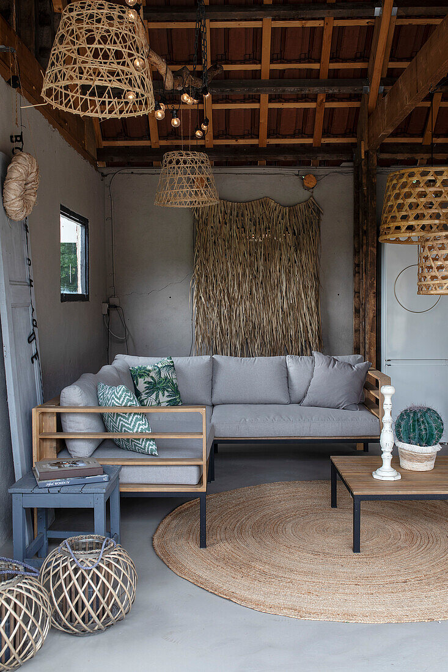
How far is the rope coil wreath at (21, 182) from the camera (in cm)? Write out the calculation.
Edges: (25, 152), (15, 221)
Actual size ≈ 38.0 cm
Size in the image = √((25 − 15)² + (221 − 152)²) = 70 px
Focal length ≈ 570 px
Depth = focal length × actual size / size in the image = 570 × 38.0 / 70 = 309.4 cm
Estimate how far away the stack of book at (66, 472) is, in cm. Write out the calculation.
Edges: (33, 474), (102, 468)
Actual size ≈ 33.5 cm
Size in the image = √((102 − 33)² + (474 − 468)²) = 69 px
Depth = focal length × actual size / size in the image = 570 × 33.5 / 69 = 276.7 cm
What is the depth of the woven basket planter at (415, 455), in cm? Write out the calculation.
Edges: (395, 443), (441, 448)
Actual size ≈ 26.5 cm
Size in the image = √((441 − 395)² + (448 − 443)²) = 46 px
Depth = focal length × actual size / size in the image = 570 × 26.5 / 46 = 328.4 cm
